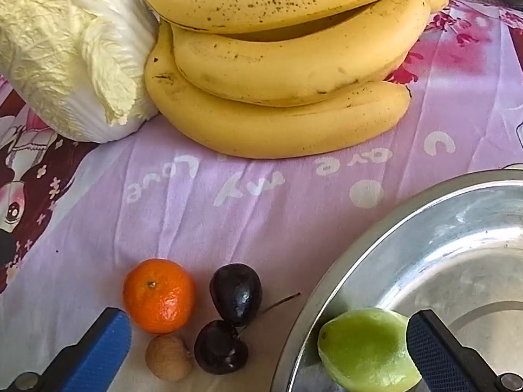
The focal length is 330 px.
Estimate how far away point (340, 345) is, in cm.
12.0
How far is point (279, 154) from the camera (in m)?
0.203
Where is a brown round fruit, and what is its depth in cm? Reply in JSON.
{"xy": [168, 357], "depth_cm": 15.7}
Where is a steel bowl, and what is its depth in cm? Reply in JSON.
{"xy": [490, 250], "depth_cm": 15.2}
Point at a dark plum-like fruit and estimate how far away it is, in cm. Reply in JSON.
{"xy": [234, 286], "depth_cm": 15.6}
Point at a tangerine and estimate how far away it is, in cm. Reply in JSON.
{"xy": [158, 294], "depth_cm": 15.8}
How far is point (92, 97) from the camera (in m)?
0.179
